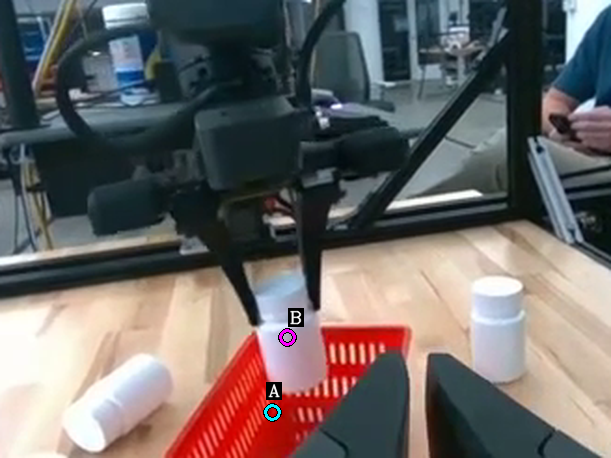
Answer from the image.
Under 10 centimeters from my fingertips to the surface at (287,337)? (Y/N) N.
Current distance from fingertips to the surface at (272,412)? 32.3 centimeters.
